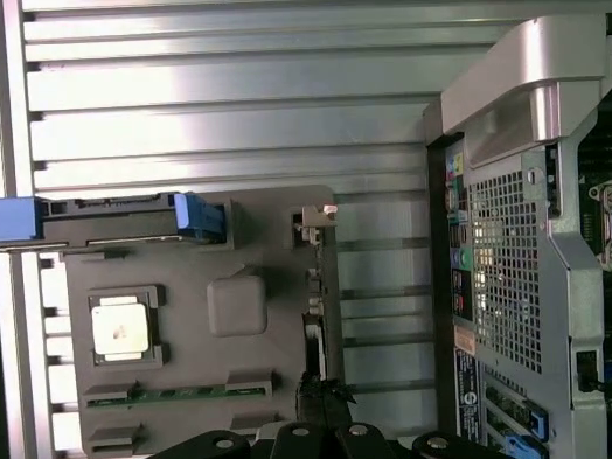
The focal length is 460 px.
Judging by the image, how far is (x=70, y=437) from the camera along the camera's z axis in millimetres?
365

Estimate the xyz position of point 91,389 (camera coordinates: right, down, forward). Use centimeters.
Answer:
(-16.9, 12.6, 35.1)

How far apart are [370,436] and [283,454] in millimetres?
24

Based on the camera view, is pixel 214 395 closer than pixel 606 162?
Yes

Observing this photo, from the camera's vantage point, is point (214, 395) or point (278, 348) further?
point (278, 348)

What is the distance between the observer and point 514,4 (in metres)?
0.390

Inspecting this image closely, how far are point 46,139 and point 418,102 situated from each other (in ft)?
1.005

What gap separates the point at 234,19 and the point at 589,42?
0.869 ft

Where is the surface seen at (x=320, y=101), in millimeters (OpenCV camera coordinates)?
(12, -105, 384)

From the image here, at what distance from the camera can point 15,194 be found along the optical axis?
371 mm

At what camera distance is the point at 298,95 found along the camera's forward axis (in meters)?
0.383

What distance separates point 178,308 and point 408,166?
0.221m

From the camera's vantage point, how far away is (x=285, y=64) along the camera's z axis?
383mm

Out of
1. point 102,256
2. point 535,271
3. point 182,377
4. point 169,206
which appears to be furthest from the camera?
point 182,377

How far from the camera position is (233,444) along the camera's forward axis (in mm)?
98

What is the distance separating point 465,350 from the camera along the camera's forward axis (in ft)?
1.126

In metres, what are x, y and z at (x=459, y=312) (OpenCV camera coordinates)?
(0.119, 0.064, 0.353)

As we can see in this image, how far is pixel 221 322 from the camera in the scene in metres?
0.230

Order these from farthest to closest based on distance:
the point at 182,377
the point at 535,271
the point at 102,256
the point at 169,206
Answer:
1. the point at 182,377
2. the point at 102,256
3. the point at 535,271
4. the point at 169,206

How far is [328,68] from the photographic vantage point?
15.13 inches

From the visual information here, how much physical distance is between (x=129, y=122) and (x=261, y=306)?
0.227 metres

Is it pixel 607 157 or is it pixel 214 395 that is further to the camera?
pixel 607 157

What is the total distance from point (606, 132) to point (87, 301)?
0.431m
